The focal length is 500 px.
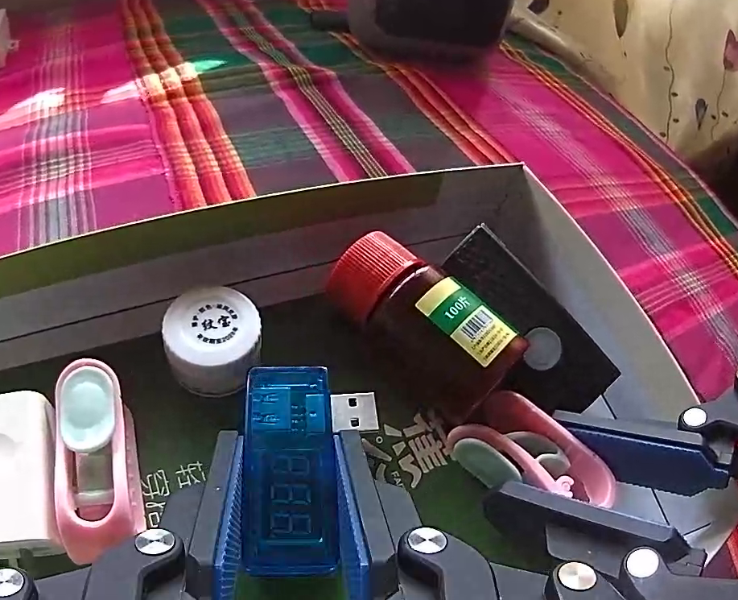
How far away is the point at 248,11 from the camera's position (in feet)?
1.093

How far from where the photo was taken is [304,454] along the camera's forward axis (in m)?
0.113

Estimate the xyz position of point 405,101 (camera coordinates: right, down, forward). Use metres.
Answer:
(0.024, -0.114, 0.269)

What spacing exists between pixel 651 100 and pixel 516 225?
412 mm

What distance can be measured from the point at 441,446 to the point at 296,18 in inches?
13.12

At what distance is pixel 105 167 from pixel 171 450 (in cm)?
13.4

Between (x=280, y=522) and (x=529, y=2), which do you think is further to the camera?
(x=529, y=2)

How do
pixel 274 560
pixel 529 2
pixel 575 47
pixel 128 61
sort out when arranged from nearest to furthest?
pixel 274 560 → pixel 128 61 → pixel 575 47 → pixel 529 2

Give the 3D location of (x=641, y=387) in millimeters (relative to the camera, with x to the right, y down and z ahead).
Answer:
(93, 28, 148)

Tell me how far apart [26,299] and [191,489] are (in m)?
0.079

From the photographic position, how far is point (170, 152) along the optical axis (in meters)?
0.202

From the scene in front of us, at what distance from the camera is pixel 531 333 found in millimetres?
145

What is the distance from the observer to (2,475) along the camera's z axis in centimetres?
8.6

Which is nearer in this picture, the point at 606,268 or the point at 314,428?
the point at 314,428

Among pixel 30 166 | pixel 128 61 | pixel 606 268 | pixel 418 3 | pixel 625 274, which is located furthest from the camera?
pixel 418 3

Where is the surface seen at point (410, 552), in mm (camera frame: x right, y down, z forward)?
(8, 42, 75)

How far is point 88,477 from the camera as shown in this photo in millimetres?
93

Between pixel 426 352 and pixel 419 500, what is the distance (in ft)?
0.134

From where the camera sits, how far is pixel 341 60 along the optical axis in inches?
11.49

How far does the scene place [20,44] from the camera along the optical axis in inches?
10.34

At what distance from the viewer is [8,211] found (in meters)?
0.161

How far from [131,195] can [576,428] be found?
18.0 cm
